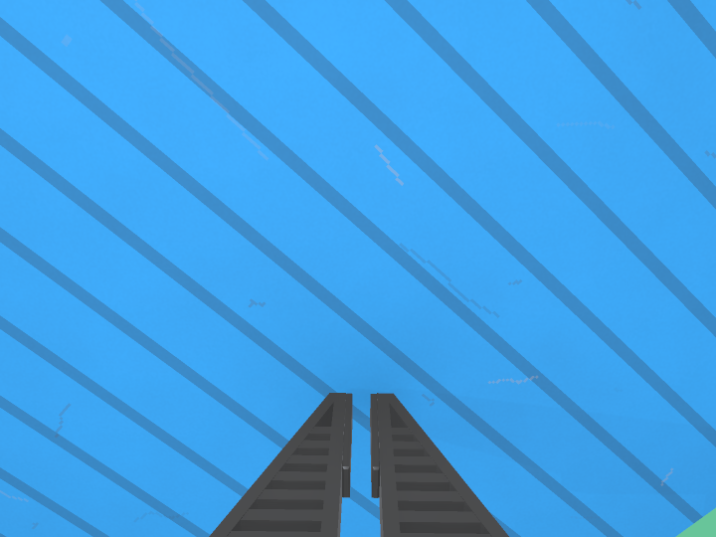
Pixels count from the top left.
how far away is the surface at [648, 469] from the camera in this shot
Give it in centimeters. 15.7
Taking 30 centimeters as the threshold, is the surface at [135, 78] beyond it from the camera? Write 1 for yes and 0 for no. 0
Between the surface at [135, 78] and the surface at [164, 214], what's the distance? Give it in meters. 0.029
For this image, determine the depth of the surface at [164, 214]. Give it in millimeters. 133
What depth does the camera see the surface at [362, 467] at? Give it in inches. 6.2
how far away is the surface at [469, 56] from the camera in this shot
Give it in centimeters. 12.2
